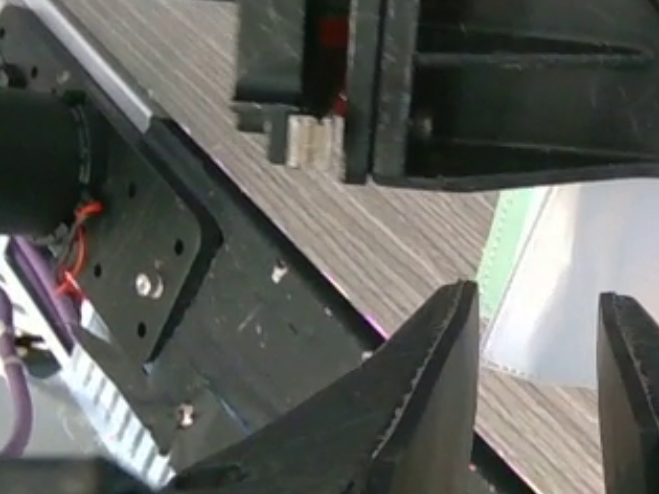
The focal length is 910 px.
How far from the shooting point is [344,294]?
0.33m

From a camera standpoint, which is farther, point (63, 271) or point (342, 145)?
point (63, 271)

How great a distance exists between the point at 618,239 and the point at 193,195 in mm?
196

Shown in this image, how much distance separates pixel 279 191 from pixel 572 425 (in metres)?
0.15

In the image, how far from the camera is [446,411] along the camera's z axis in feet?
0.39

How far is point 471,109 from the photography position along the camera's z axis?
166mm

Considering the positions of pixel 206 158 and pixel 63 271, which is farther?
pixel 63 271

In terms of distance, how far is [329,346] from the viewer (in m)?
0.32

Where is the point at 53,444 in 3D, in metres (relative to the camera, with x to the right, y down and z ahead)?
(-0.118, 0.087, 0.444)

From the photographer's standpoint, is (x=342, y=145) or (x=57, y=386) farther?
(x=57, y=386)

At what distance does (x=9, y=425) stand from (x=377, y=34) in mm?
378

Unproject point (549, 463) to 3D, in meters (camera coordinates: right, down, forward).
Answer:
(0.063, 0.062, 0.255)

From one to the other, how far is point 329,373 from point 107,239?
13.3cm

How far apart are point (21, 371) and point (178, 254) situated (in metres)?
0.13

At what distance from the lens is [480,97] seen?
0.17 m

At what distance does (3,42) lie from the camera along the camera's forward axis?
0.48 m

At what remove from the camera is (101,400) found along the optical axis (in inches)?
16.51

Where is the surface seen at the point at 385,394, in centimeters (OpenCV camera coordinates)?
(0.6, 1.6, 9.9)

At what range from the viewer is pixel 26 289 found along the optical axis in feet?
1.54

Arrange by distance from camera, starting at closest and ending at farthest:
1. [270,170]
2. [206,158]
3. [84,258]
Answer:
[270,170], [206,158], [84,258]

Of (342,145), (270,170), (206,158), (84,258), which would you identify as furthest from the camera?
(84,258)

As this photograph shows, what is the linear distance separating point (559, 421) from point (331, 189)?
4.67 inches

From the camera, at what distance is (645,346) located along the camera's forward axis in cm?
10.8
